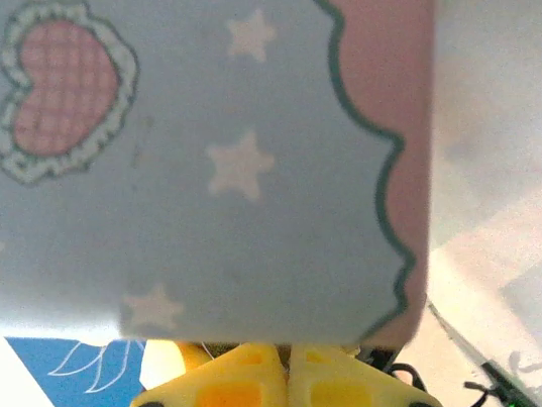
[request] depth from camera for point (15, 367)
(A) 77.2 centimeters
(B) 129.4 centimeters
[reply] A
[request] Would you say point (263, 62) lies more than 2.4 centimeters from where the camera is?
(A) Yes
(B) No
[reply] A
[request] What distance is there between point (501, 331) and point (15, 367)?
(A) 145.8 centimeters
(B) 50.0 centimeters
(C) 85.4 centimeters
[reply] C
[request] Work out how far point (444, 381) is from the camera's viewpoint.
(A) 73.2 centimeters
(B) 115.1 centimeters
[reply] A
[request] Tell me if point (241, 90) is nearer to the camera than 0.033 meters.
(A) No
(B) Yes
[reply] A
